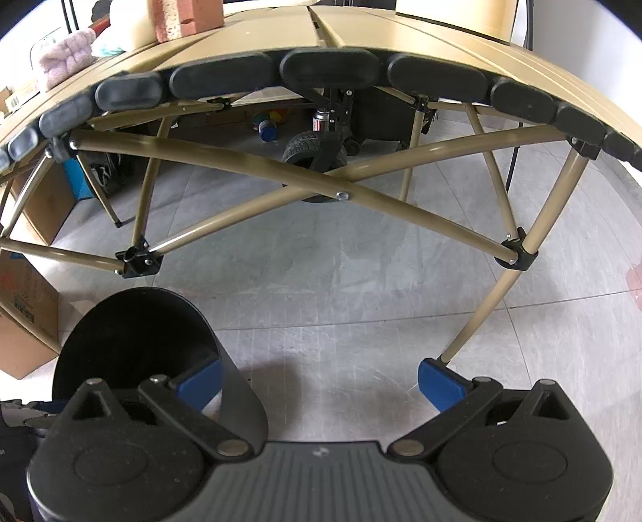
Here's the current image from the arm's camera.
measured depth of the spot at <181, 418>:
2.5 inches
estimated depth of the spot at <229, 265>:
25.6 inches
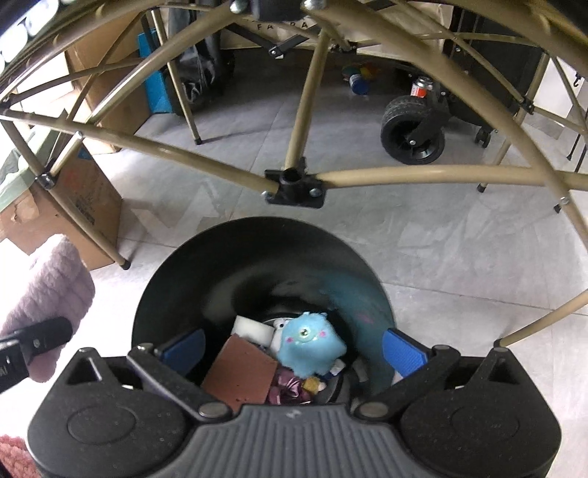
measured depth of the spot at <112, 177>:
27.8 inches
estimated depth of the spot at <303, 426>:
2.0 inches
